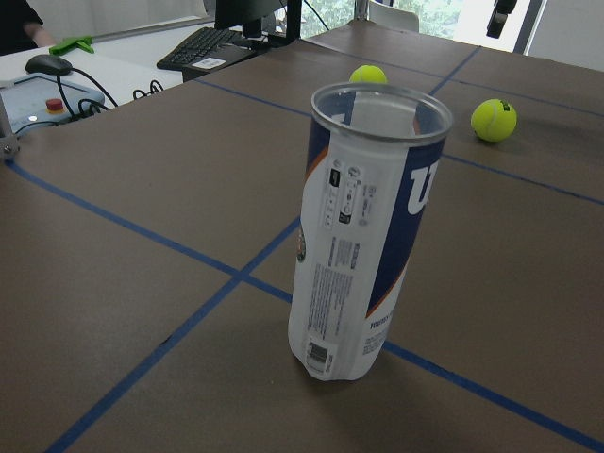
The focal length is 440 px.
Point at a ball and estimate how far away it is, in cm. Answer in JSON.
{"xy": [494, 120], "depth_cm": 68.5}
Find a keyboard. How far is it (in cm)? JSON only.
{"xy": [198, 44], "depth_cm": 134.3}
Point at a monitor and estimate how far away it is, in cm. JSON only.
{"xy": [233, 13], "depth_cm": 107.1}
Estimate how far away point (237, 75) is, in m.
0.87
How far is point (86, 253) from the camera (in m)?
0.43
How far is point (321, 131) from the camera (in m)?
0.22
